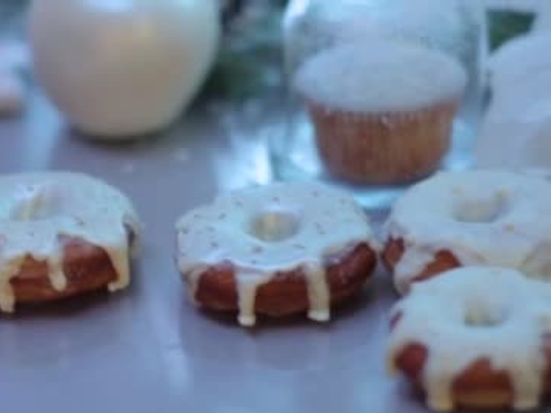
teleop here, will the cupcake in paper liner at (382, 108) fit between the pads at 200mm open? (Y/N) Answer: Y
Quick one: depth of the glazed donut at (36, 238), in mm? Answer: 809mm
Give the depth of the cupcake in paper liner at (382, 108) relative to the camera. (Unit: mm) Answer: 874mm
